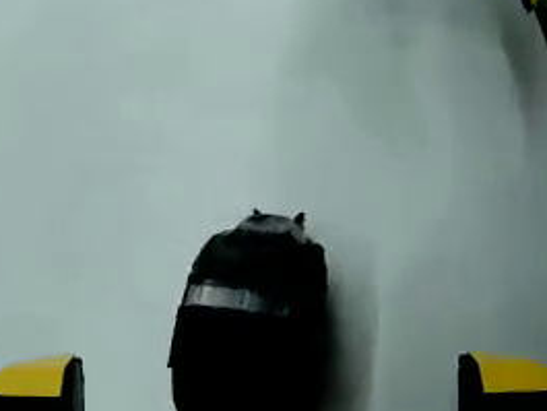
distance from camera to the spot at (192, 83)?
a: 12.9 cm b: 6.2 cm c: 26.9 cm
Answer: c
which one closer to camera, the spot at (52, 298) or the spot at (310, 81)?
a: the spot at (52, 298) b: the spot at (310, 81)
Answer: a
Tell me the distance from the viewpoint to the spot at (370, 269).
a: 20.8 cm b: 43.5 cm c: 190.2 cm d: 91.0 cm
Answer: a
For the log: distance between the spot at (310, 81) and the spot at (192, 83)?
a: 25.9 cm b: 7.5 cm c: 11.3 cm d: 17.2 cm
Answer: b
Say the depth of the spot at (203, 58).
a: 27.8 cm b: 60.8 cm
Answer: a
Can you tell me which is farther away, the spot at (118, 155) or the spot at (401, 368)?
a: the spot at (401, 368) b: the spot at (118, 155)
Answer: b
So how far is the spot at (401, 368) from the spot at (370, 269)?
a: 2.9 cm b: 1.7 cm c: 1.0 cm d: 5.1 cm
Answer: d
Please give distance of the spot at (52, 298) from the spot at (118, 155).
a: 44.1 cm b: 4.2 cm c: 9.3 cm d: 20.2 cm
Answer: c
